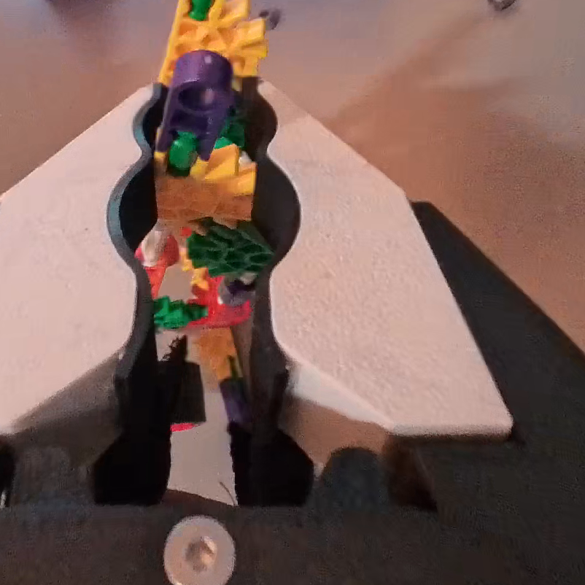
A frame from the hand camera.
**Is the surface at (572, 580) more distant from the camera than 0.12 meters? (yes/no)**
no

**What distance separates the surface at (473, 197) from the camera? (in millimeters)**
252 millimeters

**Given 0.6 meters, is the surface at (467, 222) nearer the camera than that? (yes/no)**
yes

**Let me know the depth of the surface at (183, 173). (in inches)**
4.3 inches

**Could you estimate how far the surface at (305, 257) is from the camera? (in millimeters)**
86 millimeters

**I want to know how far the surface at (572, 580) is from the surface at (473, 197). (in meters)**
0.206 meters

